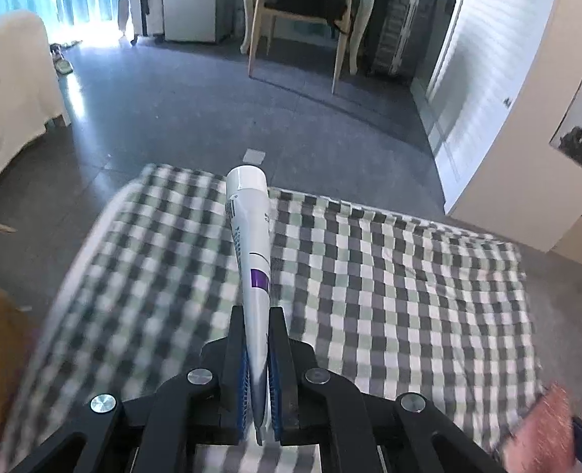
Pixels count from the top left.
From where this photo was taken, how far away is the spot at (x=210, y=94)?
134.9 cm
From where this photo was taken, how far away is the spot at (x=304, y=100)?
140.6 cm
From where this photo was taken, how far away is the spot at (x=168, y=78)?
143.3 cm
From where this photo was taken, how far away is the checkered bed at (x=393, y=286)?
21.7 cm
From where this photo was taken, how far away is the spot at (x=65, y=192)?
87.5 cm
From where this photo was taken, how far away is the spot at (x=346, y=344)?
18.6 cm
